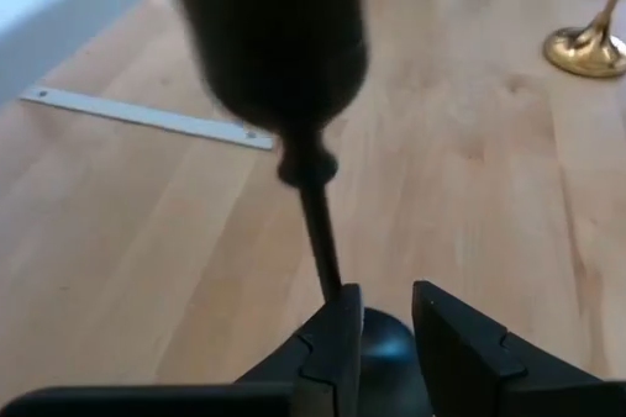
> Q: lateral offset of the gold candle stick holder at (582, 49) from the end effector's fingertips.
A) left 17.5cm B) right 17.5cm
B
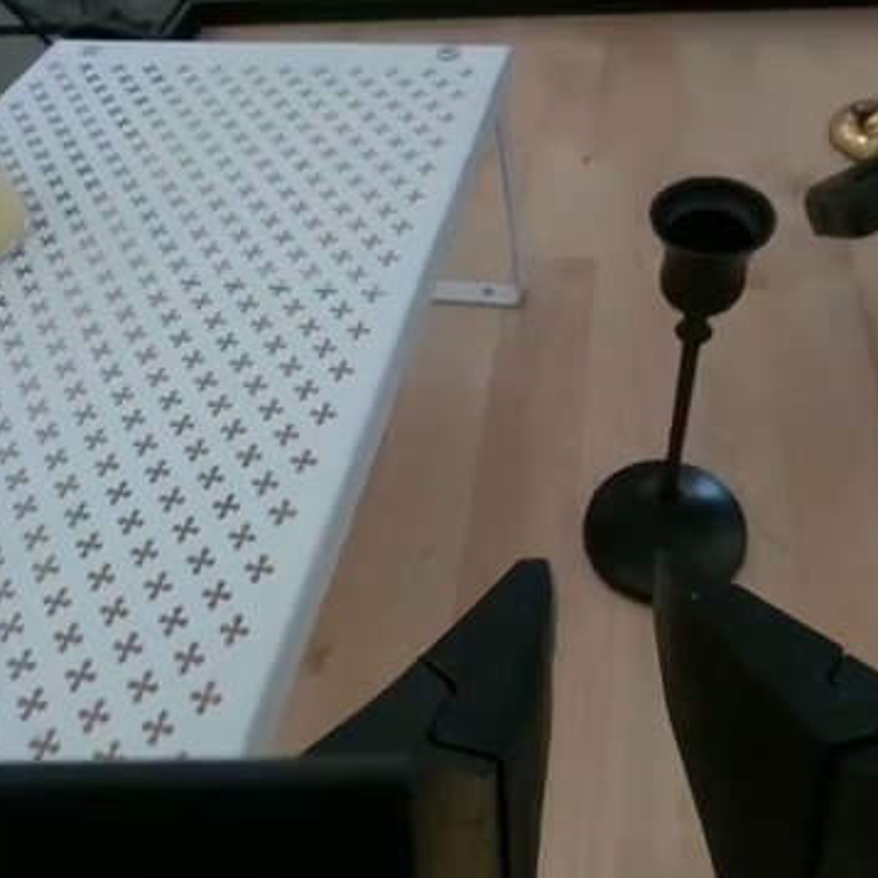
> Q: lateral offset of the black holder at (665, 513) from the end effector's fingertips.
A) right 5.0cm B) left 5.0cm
A
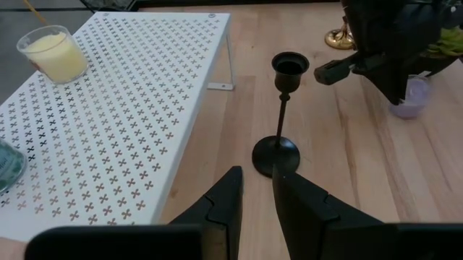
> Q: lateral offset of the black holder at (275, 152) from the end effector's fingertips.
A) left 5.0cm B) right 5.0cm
B
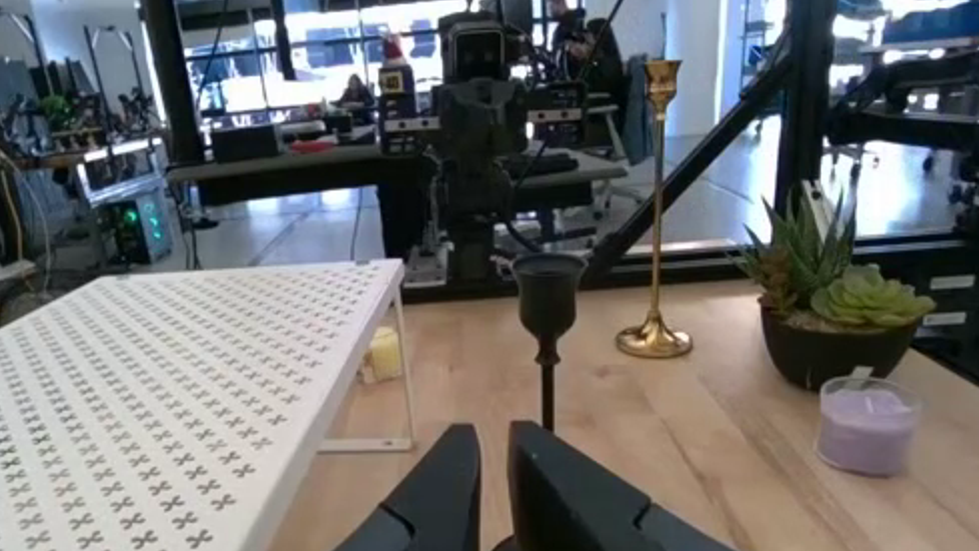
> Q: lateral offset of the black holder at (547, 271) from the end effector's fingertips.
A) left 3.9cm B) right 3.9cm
B
